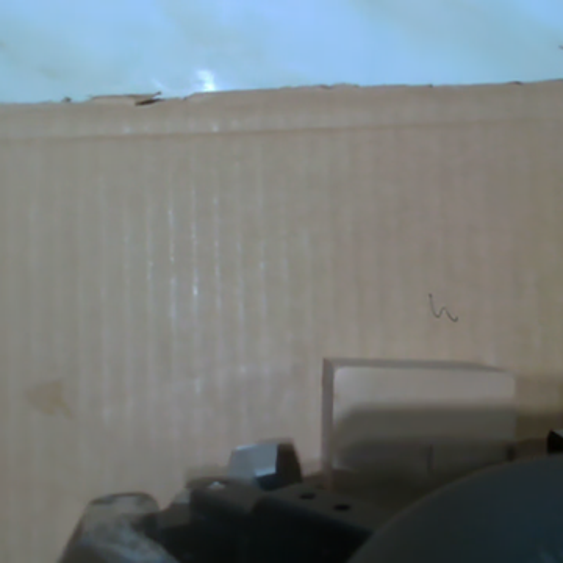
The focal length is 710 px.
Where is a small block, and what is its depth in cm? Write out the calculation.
Location: (419, 415)
Opposite edges: (323, 420), (517, 426)
Span in pixels = √((517 - 323)² + (426 - 420)²) = 194 px
Actual span ≈ 5.8 cm
Distance from the camera = focal length × actual span / span in pixels = 710 × 5.8 / 194 = 21.2 cm
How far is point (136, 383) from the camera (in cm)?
24.5
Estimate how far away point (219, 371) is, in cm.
24.5
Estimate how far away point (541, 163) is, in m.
0.252
